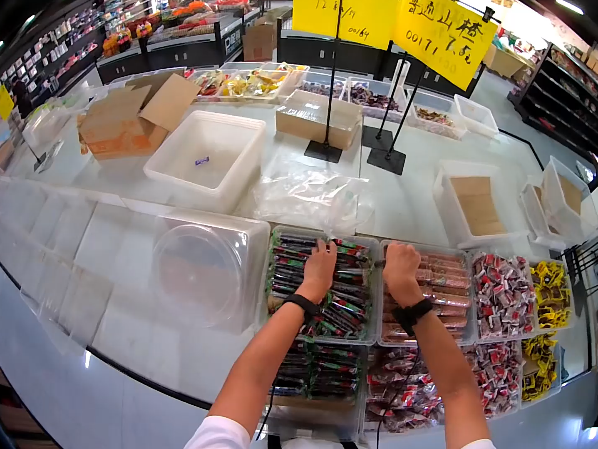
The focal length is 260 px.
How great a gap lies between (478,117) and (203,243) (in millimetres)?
1701

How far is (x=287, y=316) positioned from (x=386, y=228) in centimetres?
46.5

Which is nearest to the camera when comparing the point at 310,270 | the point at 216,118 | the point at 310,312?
the point at 310,312

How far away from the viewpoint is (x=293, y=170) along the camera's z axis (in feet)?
2.71

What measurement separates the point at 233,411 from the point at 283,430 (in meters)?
0.48

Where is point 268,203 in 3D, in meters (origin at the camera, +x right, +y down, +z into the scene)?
(-0.093, -0.063, 0.767)

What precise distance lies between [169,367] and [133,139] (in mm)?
804

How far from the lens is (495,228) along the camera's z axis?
0.74 meters

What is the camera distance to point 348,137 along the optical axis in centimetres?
88.3

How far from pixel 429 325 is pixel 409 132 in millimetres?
917

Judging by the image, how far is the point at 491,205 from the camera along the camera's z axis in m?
0.77

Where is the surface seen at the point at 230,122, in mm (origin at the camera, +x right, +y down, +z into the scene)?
(-221, -315, 735)

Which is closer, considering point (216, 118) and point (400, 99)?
point (216, 118)

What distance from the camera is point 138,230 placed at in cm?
83.7

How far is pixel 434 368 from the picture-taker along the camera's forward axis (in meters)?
0.34

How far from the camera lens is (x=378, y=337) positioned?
0.56 meters

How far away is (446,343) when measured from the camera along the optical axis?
1.122 ft

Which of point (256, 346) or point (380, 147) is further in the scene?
point (380, 147)

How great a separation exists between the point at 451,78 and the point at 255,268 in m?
0.70

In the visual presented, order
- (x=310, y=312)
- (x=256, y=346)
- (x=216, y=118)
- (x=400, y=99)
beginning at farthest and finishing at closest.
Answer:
1. (x=400, y=99)
2. (x=216, y=118)
3. (x=310, y=312)
4. (x=256, y=346)

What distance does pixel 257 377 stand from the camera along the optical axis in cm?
30.7

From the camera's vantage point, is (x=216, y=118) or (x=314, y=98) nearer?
(x=216, y=118)

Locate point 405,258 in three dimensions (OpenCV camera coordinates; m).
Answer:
(0.210, 0.067, 0.473)
